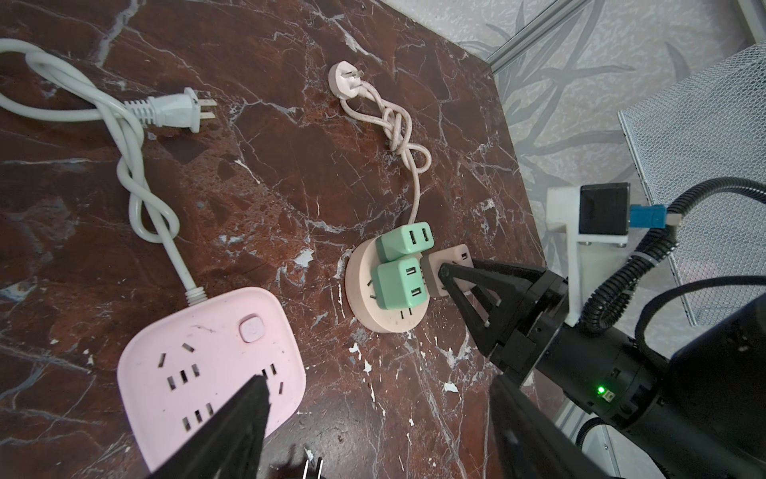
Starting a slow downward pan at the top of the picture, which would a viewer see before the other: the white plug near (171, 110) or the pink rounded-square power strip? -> The white plug
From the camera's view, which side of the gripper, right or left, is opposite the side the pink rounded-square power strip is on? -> Right
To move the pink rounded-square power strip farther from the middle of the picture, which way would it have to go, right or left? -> Left
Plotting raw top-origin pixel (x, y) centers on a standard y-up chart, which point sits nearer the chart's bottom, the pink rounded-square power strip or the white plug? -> The white plug
